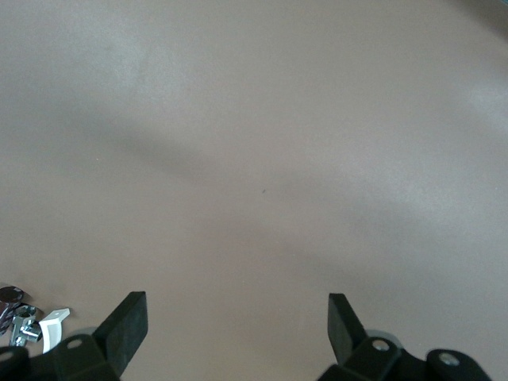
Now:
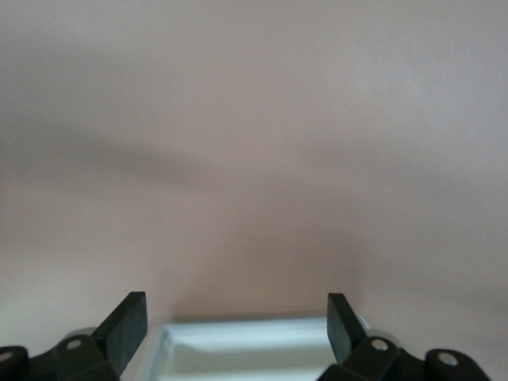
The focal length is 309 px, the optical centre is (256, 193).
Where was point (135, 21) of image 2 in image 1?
[235, 261]
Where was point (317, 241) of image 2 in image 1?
out of view
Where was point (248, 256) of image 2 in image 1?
out of view
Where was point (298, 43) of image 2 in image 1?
[350, 291]
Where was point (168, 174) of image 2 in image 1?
[230, 363]
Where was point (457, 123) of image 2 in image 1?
hidden
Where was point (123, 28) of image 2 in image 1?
[225, 263]
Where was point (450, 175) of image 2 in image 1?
out of view
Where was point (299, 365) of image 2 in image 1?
out of view
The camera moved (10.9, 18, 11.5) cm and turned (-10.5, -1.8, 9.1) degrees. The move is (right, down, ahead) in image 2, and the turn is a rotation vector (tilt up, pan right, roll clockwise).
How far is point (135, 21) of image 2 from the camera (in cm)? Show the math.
In image 1: (235, 261)
Lens distortion: small
With the camera's turn undone = (235, 261) rotated by (10.5, 1.8, -9.1) degrees = (251, 205)
Disparity in y = 205 - 21 = 184 px
Pixels from centre = 205 - 193 = 12 px
Depth = (focal length * move down - pixels from centre * move ahead) / disparity = (309 * 18 - 12 * 11.5) / 184 = (5562 - 138) / 184 = 5424 / 184 = 29.5 cm
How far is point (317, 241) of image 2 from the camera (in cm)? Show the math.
In image 1: out of view, so can't triangulate
Estimated depth ~ 38.8 cm
